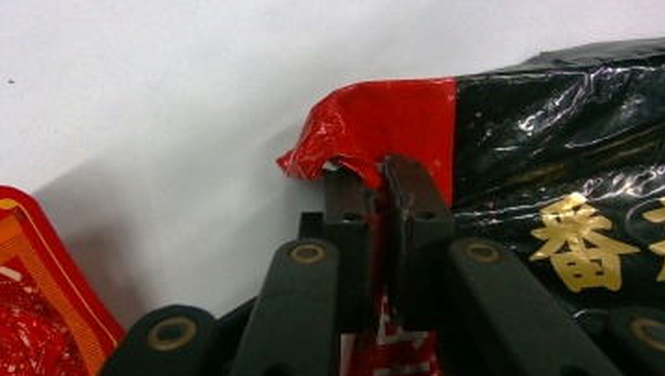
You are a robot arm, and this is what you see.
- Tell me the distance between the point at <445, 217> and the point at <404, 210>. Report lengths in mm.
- 7mm
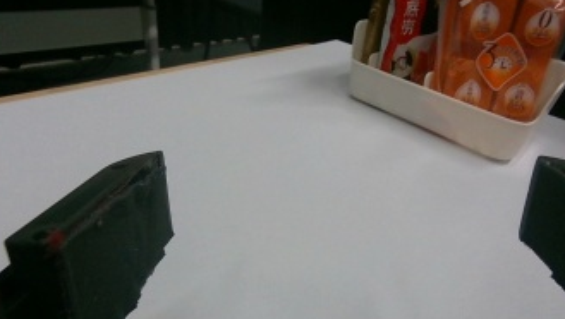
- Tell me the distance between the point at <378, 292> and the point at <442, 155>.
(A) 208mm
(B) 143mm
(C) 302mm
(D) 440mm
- A
